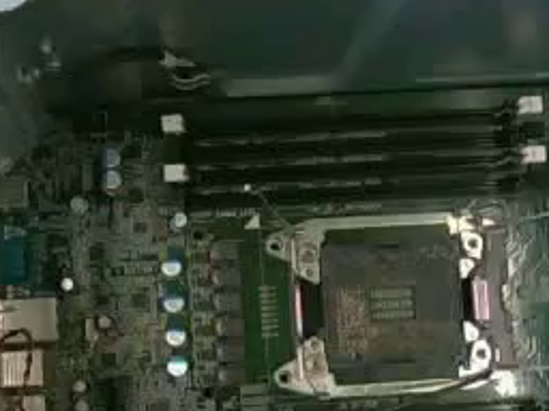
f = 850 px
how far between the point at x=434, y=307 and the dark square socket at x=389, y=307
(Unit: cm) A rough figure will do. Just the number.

2

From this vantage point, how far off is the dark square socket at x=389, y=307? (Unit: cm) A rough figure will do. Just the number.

36

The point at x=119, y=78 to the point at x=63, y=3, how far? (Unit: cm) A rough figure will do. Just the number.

9

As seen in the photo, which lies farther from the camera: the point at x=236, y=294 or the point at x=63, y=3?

point at x=236, y=294

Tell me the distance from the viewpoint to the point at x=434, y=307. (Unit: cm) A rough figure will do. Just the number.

36

